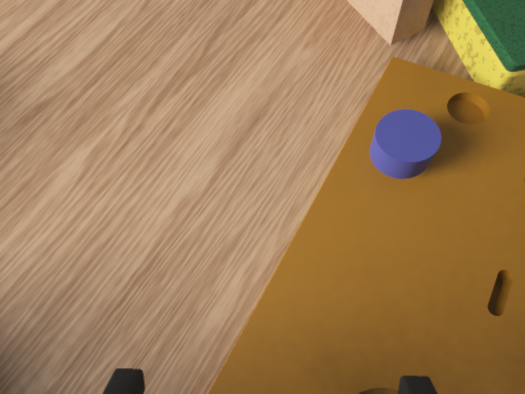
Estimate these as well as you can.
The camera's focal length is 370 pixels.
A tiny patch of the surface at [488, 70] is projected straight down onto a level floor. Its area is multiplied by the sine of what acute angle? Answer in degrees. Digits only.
0
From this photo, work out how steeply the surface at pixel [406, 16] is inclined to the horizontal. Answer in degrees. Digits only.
90
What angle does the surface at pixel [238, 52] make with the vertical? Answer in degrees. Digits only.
90
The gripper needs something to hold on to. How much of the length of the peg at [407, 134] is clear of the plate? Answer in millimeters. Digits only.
15
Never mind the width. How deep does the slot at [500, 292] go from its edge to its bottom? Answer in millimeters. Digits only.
8
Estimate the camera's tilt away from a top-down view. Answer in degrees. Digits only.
26
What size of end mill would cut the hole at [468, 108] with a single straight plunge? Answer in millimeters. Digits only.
19
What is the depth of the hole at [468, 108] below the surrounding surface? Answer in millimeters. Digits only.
6
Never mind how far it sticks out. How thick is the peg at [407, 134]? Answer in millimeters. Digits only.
27
